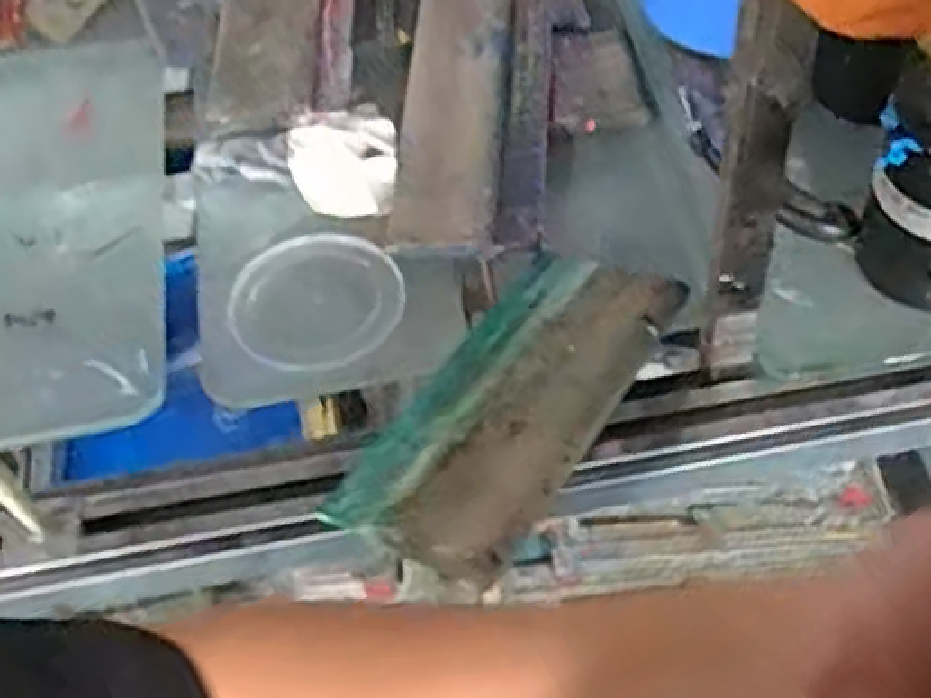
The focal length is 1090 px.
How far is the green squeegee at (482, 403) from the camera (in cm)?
73.9
